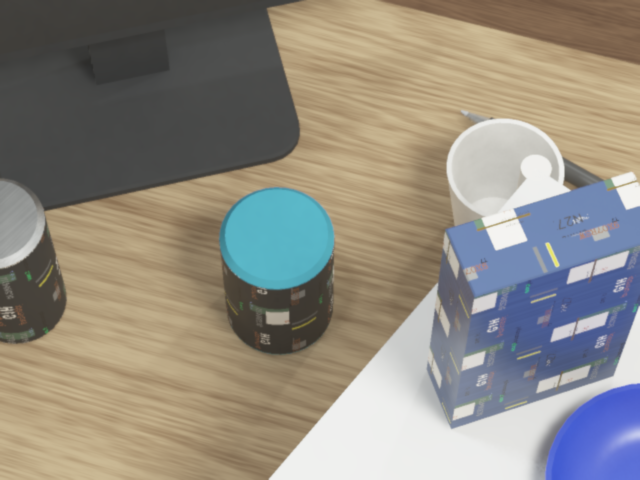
Camera-to-point (368, 126) range? Tell me briefly.
Close to 131.2 cm.
Camera-to-can near (278, 269) range? Tell me briefly.
Close to 113.4 cm.
Camera-to-box near (535, 300) range? Tell me briefly.
Close to 84.9 cm.
Camera-to-point (197, 47) range? Tell me briefly.
Close to 133.2 cm.
